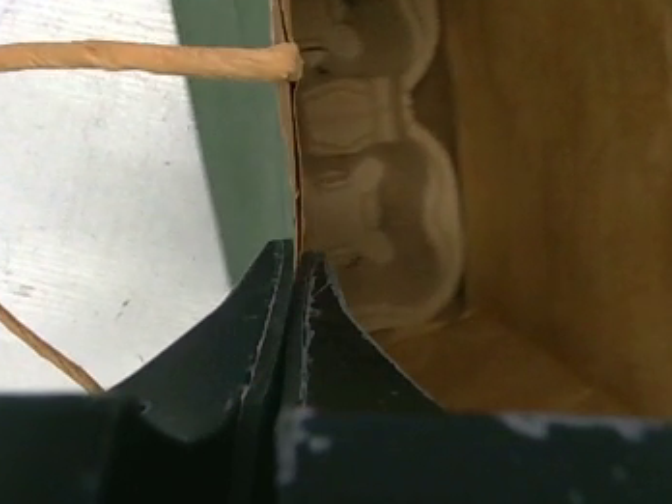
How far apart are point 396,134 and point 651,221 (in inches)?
6.05

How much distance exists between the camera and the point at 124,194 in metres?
0.403

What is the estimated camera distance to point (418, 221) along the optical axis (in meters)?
0.369

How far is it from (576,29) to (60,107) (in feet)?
0.869

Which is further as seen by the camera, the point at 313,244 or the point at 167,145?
the point at 167,145

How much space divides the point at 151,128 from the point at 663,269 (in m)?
0.268

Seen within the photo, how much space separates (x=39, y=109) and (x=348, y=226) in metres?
0.175

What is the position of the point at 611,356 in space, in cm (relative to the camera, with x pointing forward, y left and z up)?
(25.5, -9.0, -3.4)

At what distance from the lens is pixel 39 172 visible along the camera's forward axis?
39.6 cm

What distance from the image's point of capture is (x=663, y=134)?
229 millimetres

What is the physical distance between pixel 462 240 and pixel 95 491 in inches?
13.26

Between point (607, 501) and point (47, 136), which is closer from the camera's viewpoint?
point (607, 501)

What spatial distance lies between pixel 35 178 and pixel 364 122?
0.177 metres

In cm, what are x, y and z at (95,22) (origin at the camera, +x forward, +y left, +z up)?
(38.7, 12.7, 12.1)

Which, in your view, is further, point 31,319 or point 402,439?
point 31,319

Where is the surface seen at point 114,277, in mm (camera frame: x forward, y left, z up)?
(409, 119, -13)

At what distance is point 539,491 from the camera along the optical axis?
0.108 ft

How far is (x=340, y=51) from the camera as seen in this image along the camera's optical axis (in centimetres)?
35.8

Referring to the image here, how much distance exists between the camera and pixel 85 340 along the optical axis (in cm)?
41.3

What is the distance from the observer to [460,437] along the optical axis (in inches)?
1.34

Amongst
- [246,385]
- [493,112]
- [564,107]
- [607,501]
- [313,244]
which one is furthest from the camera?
[313,244]

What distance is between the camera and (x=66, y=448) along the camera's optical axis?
3.4 cm

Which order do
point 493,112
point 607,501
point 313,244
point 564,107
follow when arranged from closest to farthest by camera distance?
point 607,501 < point 564,107 < point 493,112 < point 313,244
